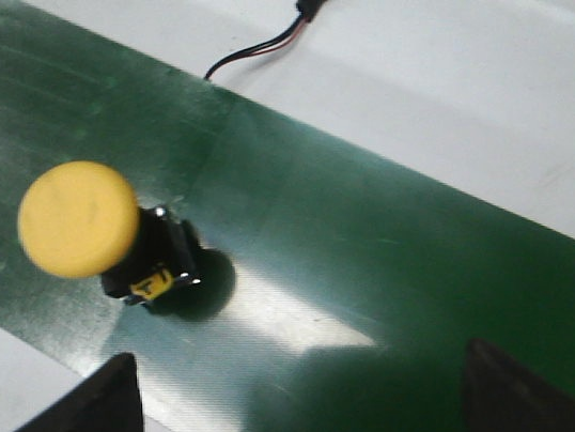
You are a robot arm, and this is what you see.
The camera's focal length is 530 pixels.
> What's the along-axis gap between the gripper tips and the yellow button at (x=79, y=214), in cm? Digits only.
4.7
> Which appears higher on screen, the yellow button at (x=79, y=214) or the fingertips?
the yellow button at (x=79, y=214)
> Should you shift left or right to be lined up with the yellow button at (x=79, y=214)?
left
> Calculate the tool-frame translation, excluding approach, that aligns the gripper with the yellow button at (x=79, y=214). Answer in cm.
6.6 left and 2.6 up
